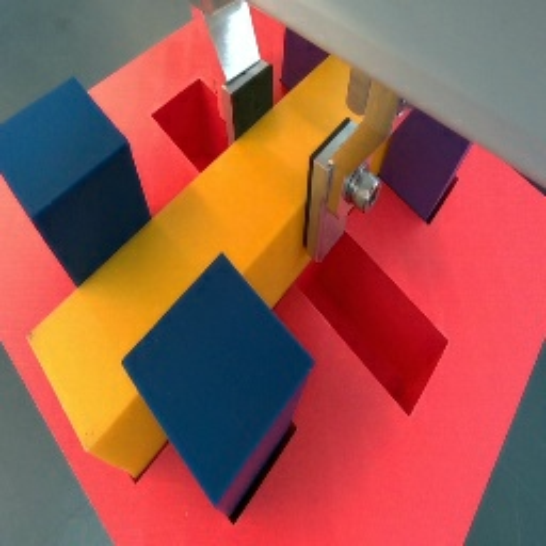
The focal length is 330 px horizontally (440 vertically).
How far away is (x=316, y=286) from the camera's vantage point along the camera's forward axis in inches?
7.81

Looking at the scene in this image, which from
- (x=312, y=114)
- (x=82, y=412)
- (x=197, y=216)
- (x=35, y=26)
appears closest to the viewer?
(x=82, y=412)

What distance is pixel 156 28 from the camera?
10.99 inches

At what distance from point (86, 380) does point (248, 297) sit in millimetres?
50

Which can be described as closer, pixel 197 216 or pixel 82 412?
pixel 82 412

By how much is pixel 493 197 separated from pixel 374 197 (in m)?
0.11

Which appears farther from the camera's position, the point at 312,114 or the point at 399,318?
the point at 399,318

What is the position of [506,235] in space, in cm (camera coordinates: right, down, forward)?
(12.3, -1.4, 16.9)

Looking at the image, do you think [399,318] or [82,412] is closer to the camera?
[82,412]

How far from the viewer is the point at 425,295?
0.500 feet

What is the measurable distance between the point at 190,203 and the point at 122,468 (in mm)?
69

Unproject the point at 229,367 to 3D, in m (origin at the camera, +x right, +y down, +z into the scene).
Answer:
(-0.009, 0.016, 0.076)

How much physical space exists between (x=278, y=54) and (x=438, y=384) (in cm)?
16.2

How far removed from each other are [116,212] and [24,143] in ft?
0.09

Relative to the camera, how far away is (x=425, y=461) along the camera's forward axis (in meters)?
0.13

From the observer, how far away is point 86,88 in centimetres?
24.8

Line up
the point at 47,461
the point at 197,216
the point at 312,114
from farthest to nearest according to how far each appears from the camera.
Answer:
1. the point at 47,461
2. the point at 312,114
3. the point at 197,216

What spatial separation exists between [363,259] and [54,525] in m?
0.17

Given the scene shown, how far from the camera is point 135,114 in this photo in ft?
0.57

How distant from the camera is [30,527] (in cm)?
15.2

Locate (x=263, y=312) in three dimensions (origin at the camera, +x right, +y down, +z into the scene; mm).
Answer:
(-1, 7, 81)

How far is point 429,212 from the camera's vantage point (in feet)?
0.54

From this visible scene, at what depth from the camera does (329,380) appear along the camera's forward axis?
0.13 meters
